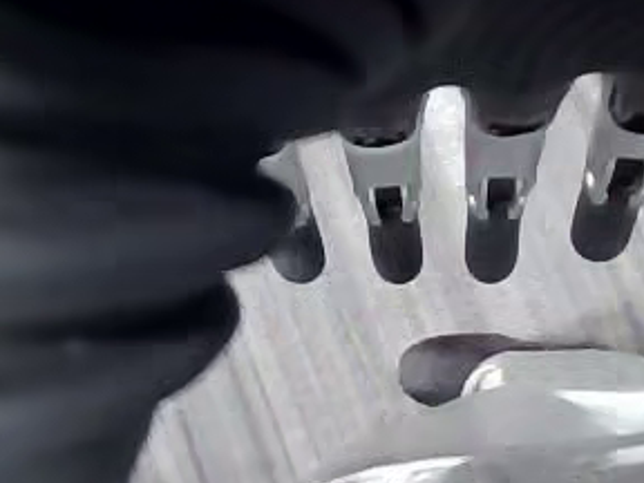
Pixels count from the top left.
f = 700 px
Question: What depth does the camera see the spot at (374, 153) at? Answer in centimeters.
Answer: The camera is 16.6 cm from the spot at (374, 153).

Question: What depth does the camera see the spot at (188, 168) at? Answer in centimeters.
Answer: The camera is 6.3 cm from the spot at (188, 168).

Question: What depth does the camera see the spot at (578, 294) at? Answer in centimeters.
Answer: The camera is 61.1 cm from the spot at (578, 294).

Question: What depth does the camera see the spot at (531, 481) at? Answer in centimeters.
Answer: The camera is 14.8 cm from the spot at (531, 481).

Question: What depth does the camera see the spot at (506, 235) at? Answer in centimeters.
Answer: The camera is 21.0 cm from the spot at (506, 235).

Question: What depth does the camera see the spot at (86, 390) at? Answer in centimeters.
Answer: The camera is 6.2 cm from the spot at (86, 390).

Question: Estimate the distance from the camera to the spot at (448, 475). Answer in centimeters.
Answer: The camera is 14.1 cm from the spot at (448, 475).

